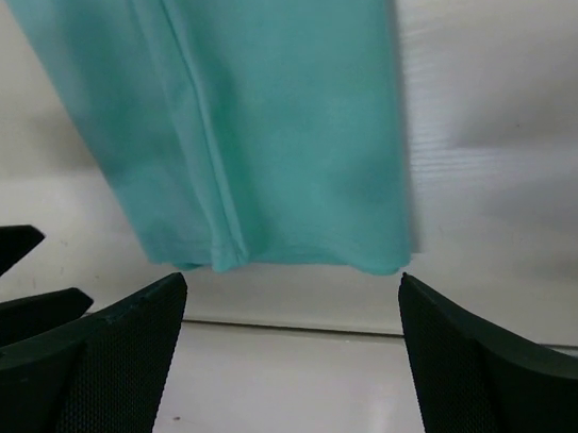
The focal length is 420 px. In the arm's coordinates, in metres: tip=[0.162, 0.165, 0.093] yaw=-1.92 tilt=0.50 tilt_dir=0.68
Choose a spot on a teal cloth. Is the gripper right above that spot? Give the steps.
Teal cloth: at (232, 102)
Going straight down, the gripper lands at: (363, 186)
Offset right in the picture ≈ -0.070 m
Offset up in the picture ≈ 0.033 m
Picture right, in the arm's axes = (cos(yaw), sin(yaw)) = (cos(-1.92), sin(-1.92)) = (-0.342, -0.940)
Picture up, in the arm's axes = (-sin(yaw), cos(yaw)) = (0.940, -0.342)
Move = offset right · picture right + offset up · picture up = -0.070 · (-0.342, -0.940) + 0.033 · (0.940, -0.342) = (0.055, 0.055) m
New position = tip + move = (0.162, 0.165) + (0.055, 0.055) = (0.217, 0.220) m
Distance to move = √(0.055² + 0.055²) = 0.078 m
Lined up (within 0.02 m)? 0.078 ≥ 0.02, so no
